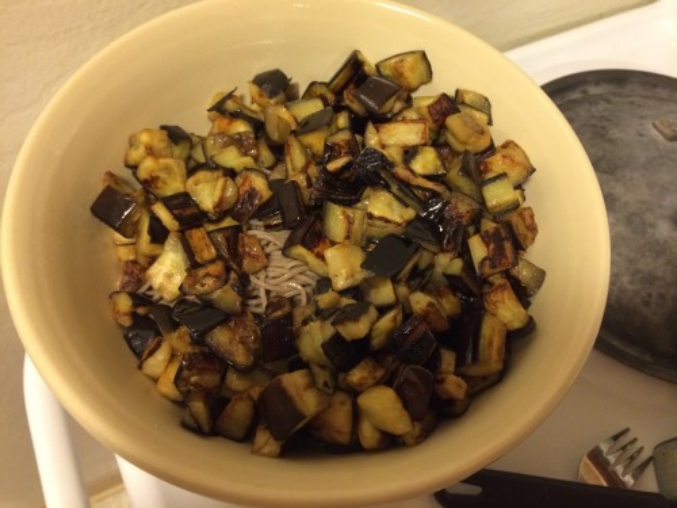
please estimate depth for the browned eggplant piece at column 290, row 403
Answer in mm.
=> 466 millimeters
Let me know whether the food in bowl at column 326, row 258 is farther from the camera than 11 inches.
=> Yep
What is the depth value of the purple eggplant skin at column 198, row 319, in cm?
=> 49.9 centimeters
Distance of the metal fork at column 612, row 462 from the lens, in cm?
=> 52.8 centimeters
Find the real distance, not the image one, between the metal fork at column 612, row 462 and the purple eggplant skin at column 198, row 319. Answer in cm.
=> 24.1 centimeters
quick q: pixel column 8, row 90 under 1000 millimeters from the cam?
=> Yep
